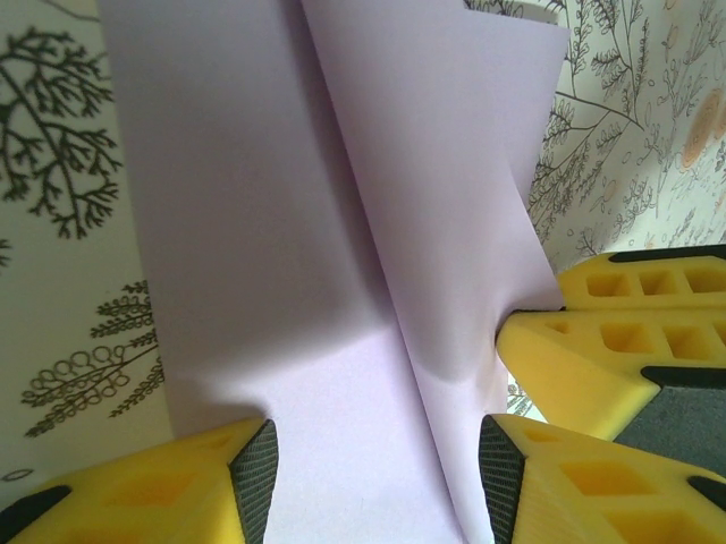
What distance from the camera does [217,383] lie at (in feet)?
0.262

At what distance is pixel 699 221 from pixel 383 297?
0.301 meters

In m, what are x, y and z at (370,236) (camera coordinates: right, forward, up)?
(0.001, 0.091, 0.008)

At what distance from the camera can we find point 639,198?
7.71 inches

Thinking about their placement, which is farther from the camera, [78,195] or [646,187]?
[646,187]

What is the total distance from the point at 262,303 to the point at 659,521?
0.067 metres

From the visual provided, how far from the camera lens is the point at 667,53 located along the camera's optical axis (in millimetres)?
156

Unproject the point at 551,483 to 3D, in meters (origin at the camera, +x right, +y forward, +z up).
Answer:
(0.026, 0.063, -0.030)

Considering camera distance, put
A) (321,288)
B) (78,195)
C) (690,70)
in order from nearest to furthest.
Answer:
(78,195), (321,288), (690,70)

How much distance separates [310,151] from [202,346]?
0.123 feet

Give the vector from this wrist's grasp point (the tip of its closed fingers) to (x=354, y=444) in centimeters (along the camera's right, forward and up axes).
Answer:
(-0.5, 2.4, -1.2)

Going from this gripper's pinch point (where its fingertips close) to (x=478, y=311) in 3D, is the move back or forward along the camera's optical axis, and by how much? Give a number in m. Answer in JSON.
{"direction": "forward", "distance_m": 0.018}

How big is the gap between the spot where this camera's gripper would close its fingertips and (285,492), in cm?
3.1

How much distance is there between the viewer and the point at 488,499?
8.8 centimetres

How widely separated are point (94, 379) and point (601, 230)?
0.595 ft

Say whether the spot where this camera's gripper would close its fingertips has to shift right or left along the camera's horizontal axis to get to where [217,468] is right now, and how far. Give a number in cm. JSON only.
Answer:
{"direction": "left", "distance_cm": 2.5}

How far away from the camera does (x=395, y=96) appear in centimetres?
7.3

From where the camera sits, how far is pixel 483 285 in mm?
110

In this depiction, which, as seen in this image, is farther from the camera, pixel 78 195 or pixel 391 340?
pixel 391 340

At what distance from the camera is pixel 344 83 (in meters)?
0.070

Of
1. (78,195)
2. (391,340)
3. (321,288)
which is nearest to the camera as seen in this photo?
(78,195)

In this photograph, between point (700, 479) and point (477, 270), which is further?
point (477, 270)

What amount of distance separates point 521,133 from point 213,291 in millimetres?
85

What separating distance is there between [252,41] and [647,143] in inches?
6.85

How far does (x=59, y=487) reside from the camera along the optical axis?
64 mm

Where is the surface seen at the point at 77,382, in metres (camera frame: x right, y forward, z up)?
(-0.042, 0.063, -0.016)

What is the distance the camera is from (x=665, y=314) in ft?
0.355
